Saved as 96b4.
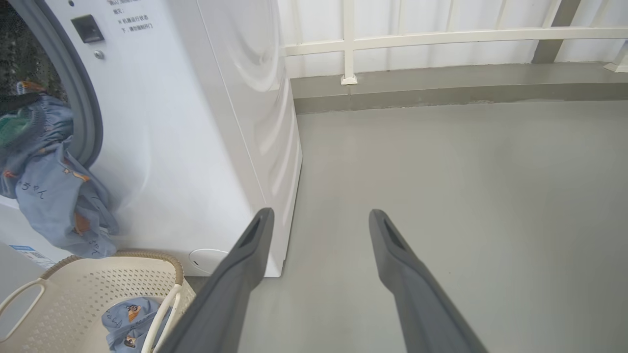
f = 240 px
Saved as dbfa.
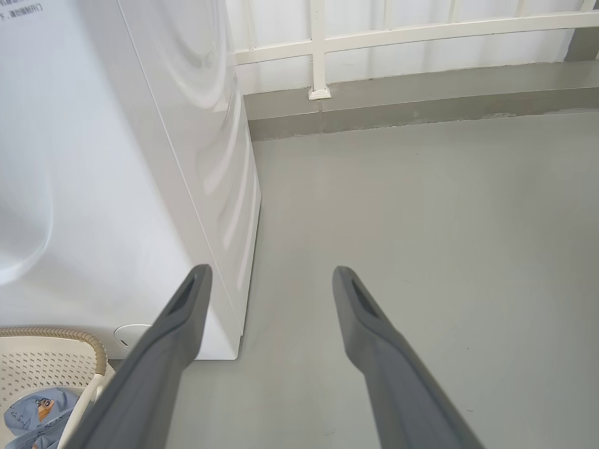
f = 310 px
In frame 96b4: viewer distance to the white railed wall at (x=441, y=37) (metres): 0.873
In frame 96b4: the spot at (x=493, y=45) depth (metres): 0.971
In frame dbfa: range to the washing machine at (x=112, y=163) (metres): 0.211
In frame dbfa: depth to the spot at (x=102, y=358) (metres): 0.320
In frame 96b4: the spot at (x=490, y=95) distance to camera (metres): 0.891
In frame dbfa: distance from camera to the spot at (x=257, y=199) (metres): 0.665
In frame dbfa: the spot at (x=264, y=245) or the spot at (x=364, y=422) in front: spot at (x=364, y=422)
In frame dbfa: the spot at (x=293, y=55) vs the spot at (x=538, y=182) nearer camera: spot at (x=538, y=182)
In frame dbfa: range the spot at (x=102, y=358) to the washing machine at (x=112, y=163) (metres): 0.241
